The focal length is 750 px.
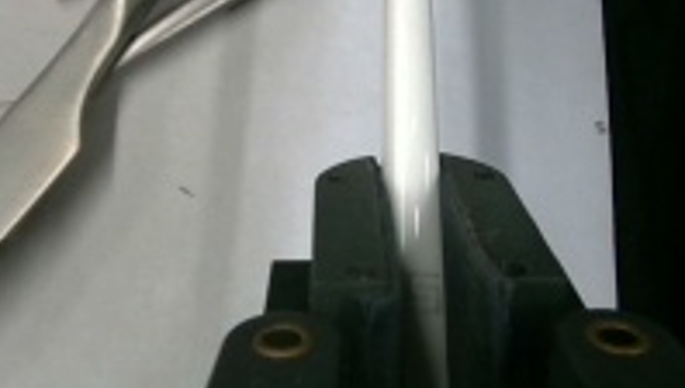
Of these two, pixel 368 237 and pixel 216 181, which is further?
pixel 216 181

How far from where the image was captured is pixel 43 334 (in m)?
0.17

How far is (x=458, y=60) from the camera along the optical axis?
0.592 feet

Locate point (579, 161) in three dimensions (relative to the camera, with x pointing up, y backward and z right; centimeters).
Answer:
(0.8, -17.4, 5.5)

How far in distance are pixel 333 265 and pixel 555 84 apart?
115mm

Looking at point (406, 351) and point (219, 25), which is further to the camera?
point (219, 25)

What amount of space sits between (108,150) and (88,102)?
12mm

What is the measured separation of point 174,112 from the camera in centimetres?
17.9

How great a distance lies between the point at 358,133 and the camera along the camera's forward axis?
17.6cm

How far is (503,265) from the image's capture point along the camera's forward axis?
7.8 centimetres

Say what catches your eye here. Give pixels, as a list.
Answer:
- white chopstick (406, 46)

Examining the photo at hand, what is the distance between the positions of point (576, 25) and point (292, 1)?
7.0cm

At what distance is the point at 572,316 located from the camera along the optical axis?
73 mm

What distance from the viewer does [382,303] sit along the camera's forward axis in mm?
77

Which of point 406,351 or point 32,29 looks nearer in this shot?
point 406,351

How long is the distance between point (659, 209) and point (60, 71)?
159mm

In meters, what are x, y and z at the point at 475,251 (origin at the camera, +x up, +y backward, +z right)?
(-0.006, -0.082, 0.014)

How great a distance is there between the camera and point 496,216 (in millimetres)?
87
